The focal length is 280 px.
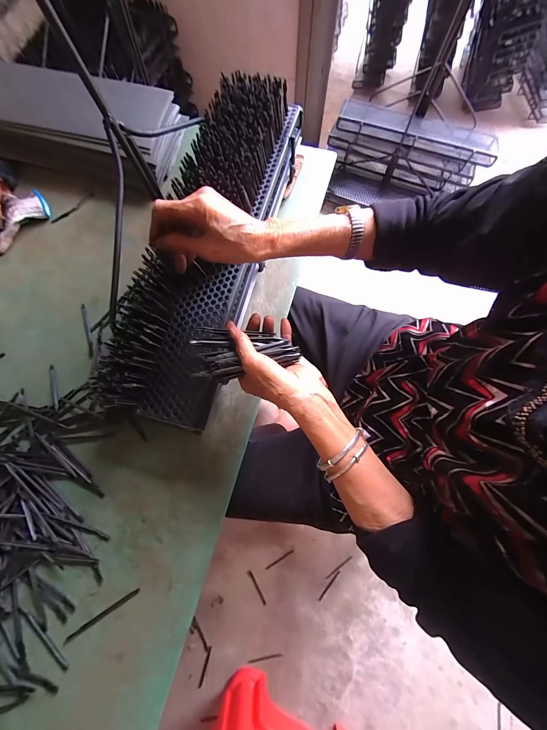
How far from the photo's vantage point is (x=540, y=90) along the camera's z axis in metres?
1.457

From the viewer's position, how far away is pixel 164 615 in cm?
37.3

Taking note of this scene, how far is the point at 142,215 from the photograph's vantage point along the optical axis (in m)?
0.567

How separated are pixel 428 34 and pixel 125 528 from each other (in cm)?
241.6

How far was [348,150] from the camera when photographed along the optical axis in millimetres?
1245

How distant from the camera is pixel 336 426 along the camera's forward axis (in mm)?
295

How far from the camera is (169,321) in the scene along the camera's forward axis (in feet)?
1.330

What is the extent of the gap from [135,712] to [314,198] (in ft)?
3.179

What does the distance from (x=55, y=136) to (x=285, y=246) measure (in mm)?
565

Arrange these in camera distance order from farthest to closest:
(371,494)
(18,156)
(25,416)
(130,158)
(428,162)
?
(428,162) → (18,156) → (25,416) → (130,158) → (371,494)

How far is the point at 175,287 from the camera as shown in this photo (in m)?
0.420

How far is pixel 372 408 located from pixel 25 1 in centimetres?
153.0

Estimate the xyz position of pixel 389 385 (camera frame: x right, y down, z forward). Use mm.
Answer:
(161, 29, 389)

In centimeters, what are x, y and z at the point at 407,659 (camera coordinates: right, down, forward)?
(39.4, 86.6, 82.2)

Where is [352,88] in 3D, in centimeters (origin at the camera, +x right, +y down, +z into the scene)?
(49.8, -174.2, 176.2)

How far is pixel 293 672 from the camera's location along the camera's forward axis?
2.679 ft

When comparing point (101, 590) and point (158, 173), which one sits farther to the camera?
point (158, 173)

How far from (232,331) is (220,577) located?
90.0cm

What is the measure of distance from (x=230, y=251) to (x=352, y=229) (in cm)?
15.2

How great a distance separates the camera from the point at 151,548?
397mm

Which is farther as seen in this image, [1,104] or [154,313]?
[1,104]

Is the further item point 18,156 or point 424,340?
point 18,156

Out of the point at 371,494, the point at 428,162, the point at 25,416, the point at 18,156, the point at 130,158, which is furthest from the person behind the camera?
the point at 428,162
